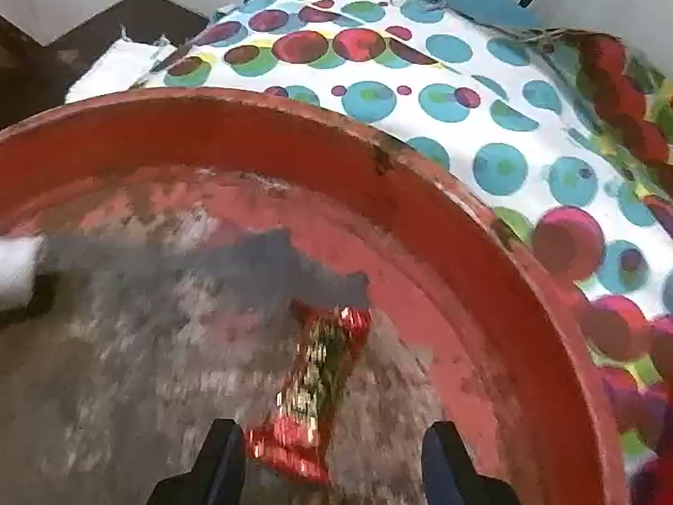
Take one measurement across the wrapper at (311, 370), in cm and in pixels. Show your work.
True span ≈ 5.7 cm
Edges: (284, 472), (327, 311)
Span in pixels = sqrt((327 - 284)^2 + (472 - 311)^2) = 167 px
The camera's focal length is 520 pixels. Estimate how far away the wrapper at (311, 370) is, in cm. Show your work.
Distance = focal length * true span / span in pixels = 520 * 5.7 / 167 = 17.7 cm
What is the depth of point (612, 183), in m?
0.206
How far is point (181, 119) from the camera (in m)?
0.204
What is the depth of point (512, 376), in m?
0.181
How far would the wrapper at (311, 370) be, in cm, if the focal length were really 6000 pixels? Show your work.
Distance = focal length * true span / span in pixels = 6000 * 5.7 / 167 = 204.8 cm
